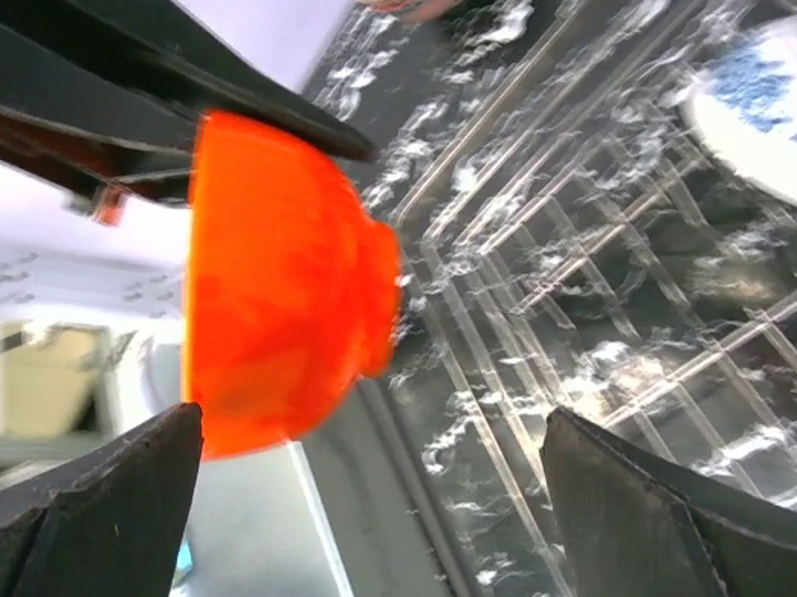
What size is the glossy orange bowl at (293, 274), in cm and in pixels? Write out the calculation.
True size ≈ 8.7 cm
Opposite edges: (288, 439), (296, 140)
Size in pixels = sqrt((296 - 288)^2 + (439 - 140)^2) = 299 px
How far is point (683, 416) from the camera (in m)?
0.386
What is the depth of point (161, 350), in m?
0.923
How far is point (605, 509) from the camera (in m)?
0.108
